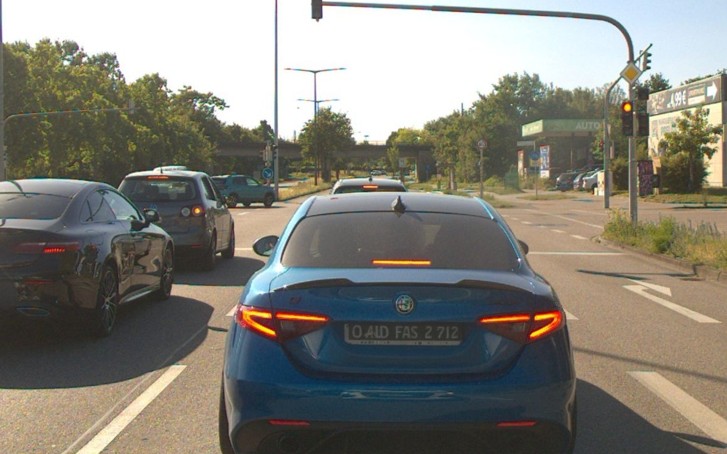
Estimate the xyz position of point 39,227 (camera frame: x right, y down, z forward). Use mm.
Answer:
(-2814, 0, 8746)

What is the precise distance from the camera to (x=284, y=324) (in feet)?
15.5

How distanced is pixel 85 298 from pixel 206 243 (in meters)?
6.95

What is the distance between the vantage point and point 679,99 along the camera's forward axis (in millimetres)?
62148

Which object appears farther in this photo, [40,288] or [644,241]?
[644,241]

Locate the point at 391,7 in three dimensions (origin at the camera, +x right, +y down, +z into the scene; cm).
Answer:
(68, -521, 2447)

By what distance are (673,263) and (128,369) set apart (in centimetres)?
1290

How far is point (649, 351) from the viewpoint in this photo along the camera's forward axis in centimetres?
893

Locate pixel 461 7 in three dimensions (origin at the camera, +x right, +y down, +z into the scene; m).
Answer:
(2.45, -5.22, 24.48)

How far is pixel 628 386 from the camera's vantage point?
24.7ft

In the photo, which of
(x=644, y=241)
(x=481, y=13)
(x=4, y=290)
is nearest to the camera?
(x=4, y=290)

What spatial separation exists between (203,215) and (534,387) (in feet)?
39.2

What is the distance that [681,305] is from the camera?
1241 centimetres

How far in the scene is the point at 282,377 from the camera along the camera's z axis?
15.0ft

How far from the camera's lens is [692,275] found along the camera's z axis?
54.6ft

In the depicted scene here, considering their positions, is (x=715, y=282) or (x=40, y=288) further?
(x=715, y=282)

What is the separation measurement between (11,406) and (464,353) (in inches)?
140

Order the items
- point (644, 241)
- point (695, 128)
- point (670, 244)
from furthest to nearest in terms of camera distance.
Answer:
point (695, 128) → point (644, 241) → point (670, 244)

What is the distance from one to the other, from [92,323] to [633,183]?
56654mm

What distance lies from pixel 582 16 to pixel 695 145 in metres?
29.9

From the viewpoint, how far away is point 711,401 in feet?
23.3

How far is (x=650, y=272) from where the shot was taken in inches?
660
